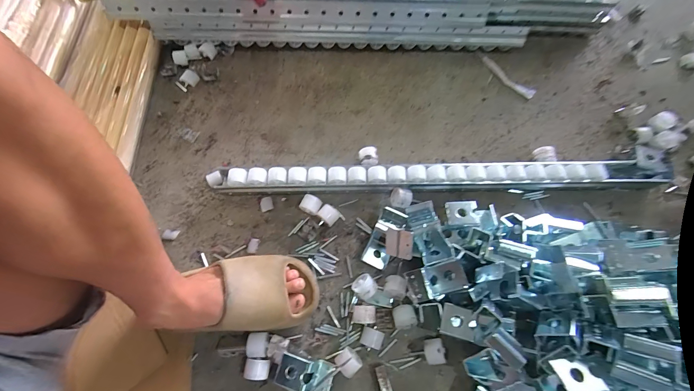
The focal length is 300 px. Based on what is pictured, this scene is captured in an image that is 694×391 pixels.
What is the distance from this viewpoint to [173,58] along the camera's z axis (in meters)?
0.67

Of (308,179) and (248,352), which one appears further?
(308,179)

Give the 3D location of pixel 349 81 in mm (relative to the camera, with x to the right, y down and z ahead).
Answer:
(5, -255, 665)

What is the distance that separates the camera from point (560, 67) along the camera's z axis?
2.138ft

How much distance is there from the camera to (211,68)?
2.244 feet

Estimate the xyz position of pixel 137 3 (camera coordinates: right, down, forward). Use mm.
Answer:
(-453, -416, 643)

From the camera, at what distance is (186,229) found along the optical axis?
21.27 inches

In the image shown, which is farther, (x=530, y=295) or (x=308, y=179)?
(x=308, y=179)

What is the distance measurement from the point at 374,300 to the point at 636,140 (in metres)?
0.60

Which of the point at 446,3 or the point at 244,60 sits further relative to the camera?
the point at 244,60

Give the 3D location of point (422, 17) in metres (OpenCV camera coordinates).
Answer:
(0.159, -0.374, 0.624)

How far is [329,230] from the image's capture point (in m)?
0.54

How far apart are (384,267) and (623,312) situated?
31.6cm

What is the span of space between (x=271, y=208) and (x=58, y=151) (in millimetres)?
352

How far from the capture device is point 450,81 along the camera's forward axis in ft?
2.12

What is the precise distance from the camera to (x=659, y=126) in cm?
58.3

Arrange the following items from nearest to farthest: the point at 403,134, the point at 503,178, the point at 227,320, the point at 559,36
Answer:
the point at 227,320, the point at 503,178, the point at 403,134, the point at 559,36

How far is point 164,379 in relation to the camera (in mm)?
456

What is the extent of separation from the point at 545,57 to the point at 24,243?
878mm

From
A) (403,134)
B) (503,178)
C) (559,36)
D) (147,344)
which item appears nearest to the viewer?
(147,344)

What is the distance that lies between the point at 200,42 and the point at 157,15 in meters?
0.10

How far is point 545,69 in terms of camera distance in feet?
2.13

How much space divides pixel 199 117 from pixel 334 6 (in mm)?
370
